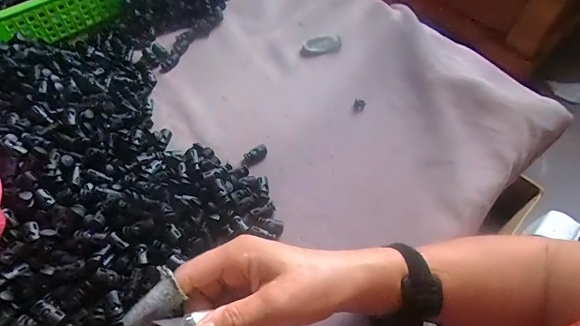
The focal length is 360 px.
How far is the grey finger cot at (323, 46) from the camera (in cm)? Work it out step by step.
Edges: (300, 50), (341, 42)
Actual size ≈ 6.2 cm
Size in the image = √((341 − 300)² + (50 − 42)²) = 42 px
Distance from the camera = focal length × actual size ÷ size in the image = 360 × 6.2 ÷ 42 = 53.1 cm
